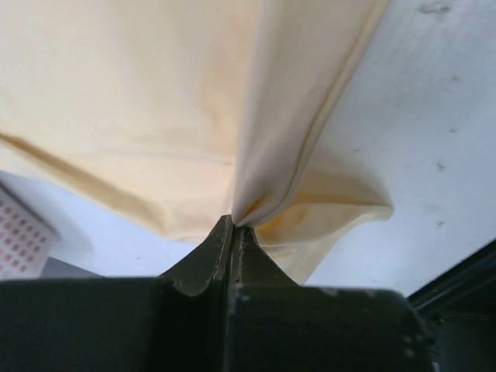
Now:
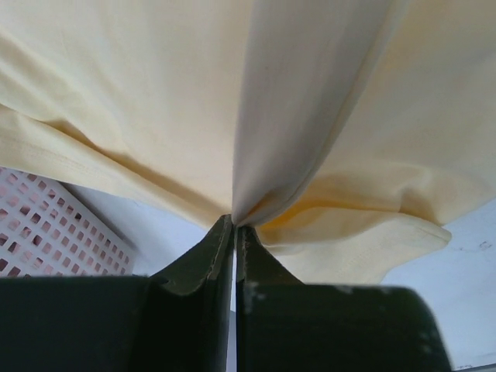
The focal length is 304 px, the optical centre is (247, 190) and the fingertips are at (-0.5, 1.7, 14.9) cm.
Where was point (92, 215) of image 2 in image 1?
[8, 198]
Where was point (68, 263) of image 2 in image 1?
out of view
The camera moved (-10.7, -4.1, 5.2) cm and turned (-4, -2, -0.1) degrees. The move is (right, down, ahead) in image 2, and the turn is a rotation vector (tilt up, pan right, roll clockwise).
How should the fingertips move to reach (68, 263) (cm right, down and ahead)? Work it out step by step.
In image 1: out of view, so can't triangulate
Depth by eye ≈ 25.4 cm
Right of the camera ≈ -15.1 cm
Down from the camera ≈ 6.2 cm
Offset = (right, down, depth) - fingertips = (-15.1, 6.2, 25.4) - (-0.5, 1.7, 14.9) = (-14.6, 4.5, 10.5) cm
Between the fingers? no
